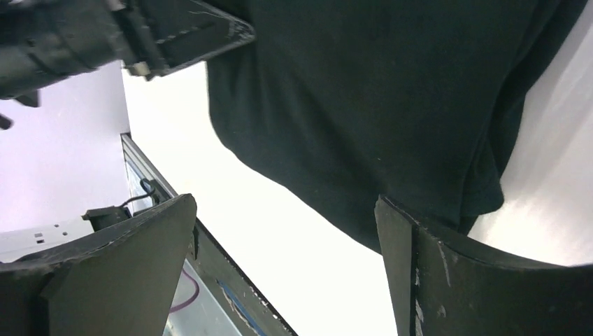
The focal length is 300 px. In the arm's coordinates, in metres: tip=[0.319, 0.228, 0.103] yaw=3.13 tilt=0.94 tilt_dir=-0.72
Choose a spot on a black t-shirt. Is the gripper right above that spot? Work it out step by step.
Black t-shirt: at (364, 105)
Going straight down, the gripper lands at: (370, 167)
Error right in the picture ≈ -0.005 m
Error up in the picture ≈ 0.040 m
Picture right, in the arm's axes = (cos(yaw), sin(yaw)) = (cos(3.13), sin(3.13)) = (-1.000, 0.012)
Picture up, in the arm's axes = (-sin(yaw), cos(yaw)) = (-0.012, -1.000)
Move = error right × picture right + error up × picture up = -0.005 × (-1.000, 0.012) + 0.040 × (-0.012, -1.000) = (0.005, -0.040) m
Target = tip + move = (0.319, 0.228) + (0.005, -0.040) = (0.324, 0.188) m
Distance to move = √(0.005² + (-0.040)²) = 0.040 m
Lined up (within 0.02 m)? 0.040 ≥ 0.02, so no
